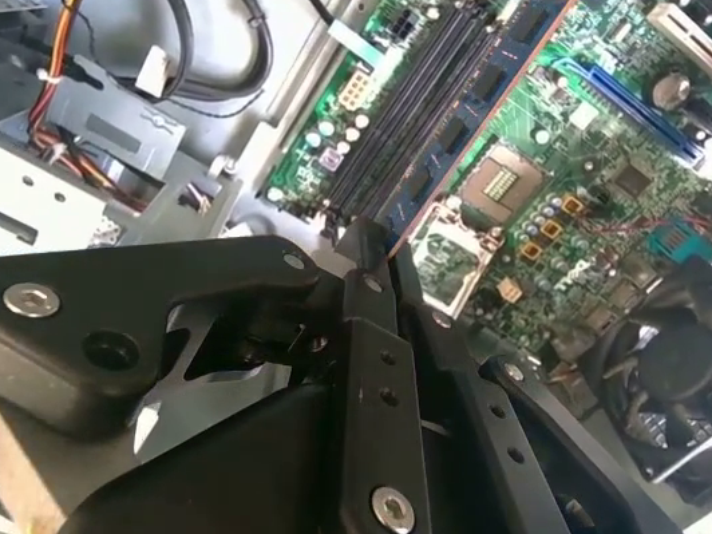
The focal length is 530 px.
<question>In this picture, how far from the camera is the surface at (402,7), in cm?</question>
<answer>27.0 centimetres</answer>
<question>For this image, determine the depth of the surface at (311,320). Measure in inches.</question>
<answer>4.3 inches</answer>
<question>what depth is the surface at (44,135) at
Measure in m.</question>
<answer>0.259 metres</answer>
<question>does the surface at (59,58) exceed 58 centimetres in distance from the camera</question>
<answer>no</answer>
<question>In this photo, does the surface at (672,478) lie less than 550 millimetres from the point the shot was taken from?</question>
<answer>yes</answer>
